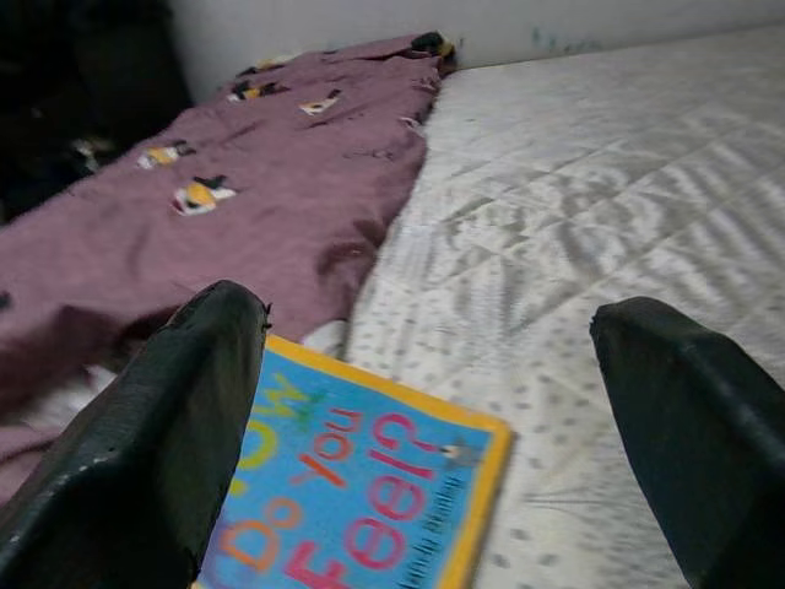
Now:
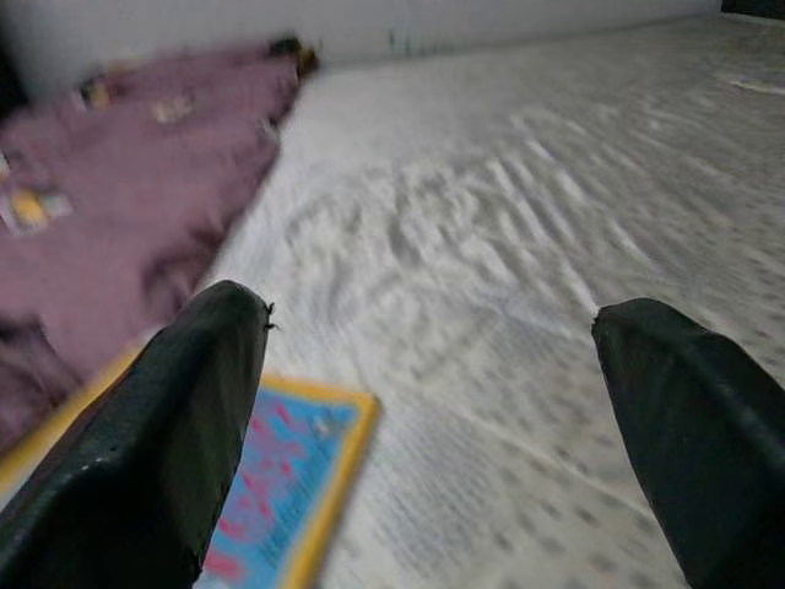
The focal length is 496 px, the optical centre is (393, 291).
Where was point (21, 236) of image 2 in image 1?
[192, 215]
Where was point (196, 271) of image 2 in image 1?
[363, 268]
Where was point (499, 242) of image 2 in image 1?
[694, 255]
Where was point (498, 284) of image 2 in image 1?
[702, 306]
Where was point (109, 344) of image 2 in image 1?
[289, 331]
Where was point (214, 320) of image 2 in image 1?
on the gripper
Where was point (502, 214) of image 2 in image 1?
[692, 224]
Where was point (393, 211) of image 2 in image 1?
[560, 216]
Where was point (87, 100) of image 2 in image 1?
[240, 90]
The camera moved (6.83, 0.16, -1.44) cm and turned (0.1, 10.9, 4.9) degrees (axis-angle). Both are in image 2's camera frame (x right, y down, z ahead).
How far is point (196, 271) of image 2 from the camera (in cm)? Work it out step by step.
Match in image 1: (363, 268)
Lens distortion: small
Corrected for the turn = (363, 268) rotated by (-0.1, -10.9, -4.9) degrees = (264, 275)
Shift in x = 264 - 196 = 68 px
Pixels from centre = 264 - 393 = -129 px
Depth = (focal length × move right - pixels from centre × move ahead) / shift = (496 × 6.83 - (-129) × (-1.44)) / 68 = (3387.68 - 185.76) / 68 = 3201.92 / 68 = 47.1 cm
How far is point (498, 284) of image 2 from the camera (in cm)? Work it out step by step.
Match in image 1: (702, 306)
Lens distortion: small
Corrected for the turn = (702, 306) rotated by (-0.1, -10.9, -4.9) degrees = (584, 285)
Shift in x = 584 - 498 = 86 px
Pixels from centre = 584 - 393 = 191 px
Depth = (focal length × move right - pixels from centre × move ahead) / shift = (496 × 6.83 - 191 × (-1.44)) / 86 = (3387.68 - (-275.04)) / 86 = 3662.72 / 86 = 42.6 cm
